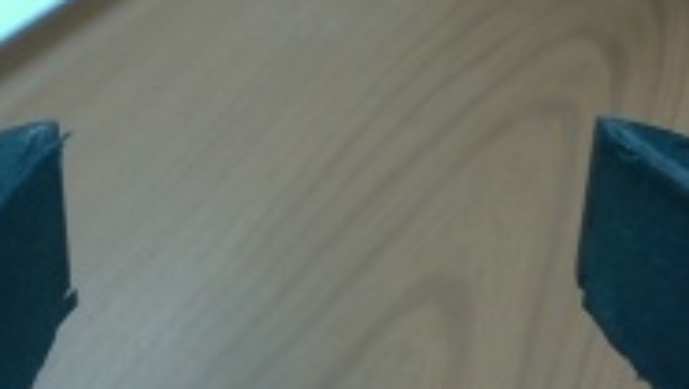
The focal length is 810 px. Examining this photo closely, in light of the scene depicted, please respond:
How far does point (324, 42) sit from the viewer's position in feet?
0.894

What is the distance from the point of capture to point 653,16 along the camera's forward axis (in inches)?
12.51

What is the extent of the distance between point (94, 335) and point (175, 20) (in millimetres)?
121

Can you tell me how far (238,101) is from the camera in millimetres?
247

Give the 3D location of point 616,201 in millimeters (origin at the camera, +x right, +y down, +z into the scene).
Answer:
(32, 1, 100)

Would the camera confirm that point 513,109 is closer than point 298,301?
No

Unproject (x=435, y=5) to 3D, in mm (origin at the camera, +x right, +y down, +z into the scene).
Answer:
(33, -70, 297)

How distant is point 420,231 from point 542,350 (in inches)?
1.71

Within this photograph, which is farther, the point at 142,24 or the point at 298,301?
the point at 142,24

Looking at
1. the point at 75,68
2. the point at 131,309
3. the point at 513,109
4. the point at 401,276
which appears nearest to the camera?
the point at 131,309

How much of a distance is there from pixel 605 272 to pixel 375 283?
113 millimetres

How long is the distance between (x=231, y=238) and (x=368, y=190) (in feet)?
0.143

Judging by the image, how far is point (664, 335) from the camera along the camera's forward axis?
0.302 feet

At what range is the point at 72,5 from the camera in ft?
0.819

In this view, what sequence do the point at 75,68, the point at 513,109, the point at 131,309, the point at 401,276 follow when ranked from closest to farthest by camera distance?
the point at 131,309 < the point at 401,276 < the point at 75,68 < the point at 513,109

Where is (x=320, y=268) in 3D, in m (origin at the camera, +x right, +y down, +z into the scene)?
(-0.007, 0.019, 0.213)

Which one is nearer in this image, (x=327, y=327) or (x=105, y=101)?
(x=327, y=327)

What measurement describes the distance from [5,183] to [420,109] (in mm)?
191

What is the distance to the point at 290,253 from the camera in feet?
0.701

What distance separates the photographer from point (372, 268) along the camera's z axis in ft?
0.709

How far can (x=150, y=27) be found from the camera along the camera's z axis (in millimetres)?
262

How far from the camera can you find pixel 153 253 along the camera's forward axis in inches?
8.08

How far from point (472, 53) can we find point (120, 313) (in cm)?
15.4
